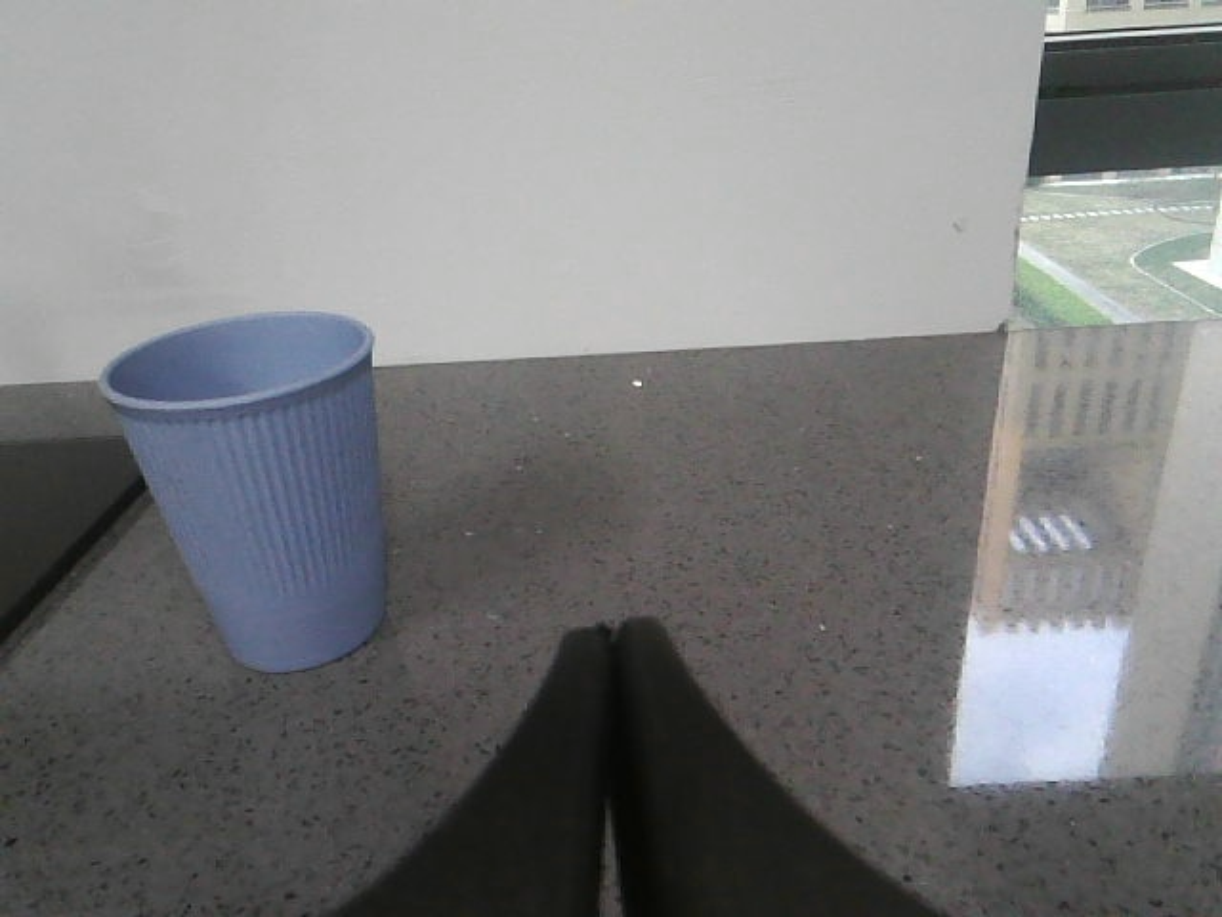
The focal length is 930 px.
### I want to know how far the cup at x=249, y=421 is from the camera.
Roughly 26.6 centimeters.

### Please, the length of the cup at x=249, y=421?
Somewhere around 12.3 centimeters.

